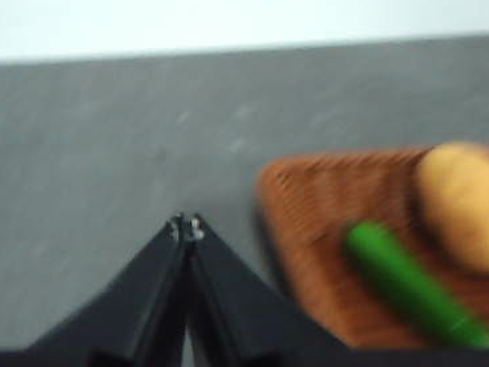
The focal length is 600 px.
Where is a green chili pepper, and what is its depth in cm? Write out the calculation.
Location: (391, 270)
Opposite edges: (408, 319), (440, 284)
Size in pixels = √((440 - 408)² + (319 - 284)²) = 47 px
True size ≈ 2.9 cm
Distance = focal length · true size / size in pixels = 600 · 2.9 / 47 = 37.0 cm
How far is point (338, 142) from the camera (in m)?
0.589
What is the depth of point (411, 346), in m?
0.352
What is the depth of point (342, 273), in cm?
41.0
